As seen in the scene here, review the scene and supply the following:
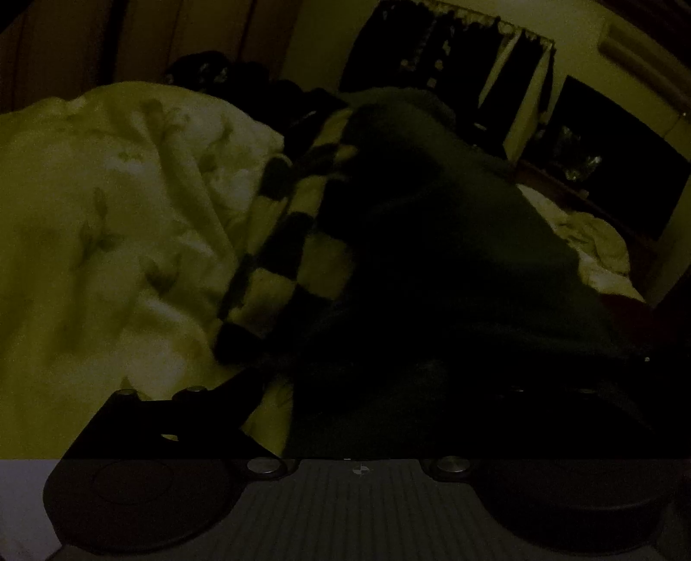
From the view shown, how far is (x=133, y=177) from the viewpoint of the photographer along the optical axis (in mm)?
168

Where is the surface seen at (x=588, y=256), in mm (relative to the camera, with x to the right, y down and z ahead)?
(608, -93, 680)

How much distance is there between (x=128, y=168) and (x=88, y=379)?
14.1 centimetres

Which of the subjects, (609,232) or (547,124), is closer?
(609,232)

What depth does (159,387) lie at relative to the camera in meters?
0.135

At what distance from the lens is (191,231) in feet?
0.680

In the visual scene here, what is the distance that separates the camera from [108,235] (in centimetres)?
14.5

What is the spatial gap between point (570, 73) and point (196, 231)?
7.754ft

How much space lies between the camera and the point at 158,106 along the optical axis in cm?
20.9

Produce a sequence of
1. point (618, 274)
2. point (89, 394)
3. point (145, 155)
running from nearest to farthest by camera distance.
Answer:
point (89, 394) < point (145, 155) < point (618, 274)

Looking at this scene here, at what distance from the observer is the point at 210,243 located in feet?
0.705

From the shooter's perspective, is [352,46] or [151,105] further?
[352,46]

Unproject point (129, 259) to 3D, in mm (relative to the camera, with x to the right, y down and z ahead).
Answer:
(-133, -19, 154)

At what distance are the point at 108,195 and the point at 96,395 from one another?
0.119 m

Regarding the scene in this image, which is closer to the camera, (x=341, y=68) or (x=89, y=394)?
(x=89, y=394)

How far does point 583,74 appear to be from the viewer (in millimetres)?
1343

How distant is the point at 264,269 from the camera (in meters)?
0.185

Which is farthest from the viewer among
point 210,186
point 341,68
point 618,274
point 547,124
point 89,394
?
point 341,68

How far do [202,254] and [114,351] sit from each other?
9.8cm

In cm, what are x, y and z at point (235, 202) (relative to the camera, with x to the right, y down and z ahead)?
(-9.8, -7.2, 24.1)

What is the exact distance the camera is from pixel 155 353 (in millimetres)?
146

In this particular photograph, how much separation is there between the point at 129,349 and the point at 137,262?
5.3cm

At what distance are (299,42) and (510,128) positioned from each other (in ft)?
6.150
